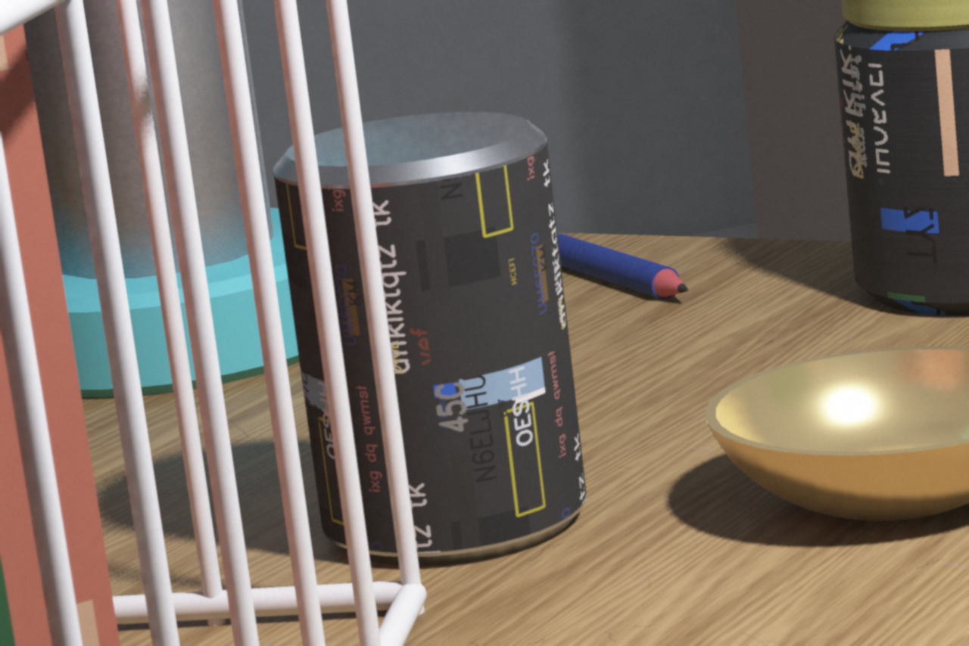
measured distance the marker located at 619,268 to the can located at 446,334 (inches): 11
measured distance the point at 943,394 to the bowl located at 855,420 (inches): 1
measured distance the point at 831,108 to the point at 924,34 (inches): 60
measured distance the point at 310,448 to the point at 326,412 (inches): 5
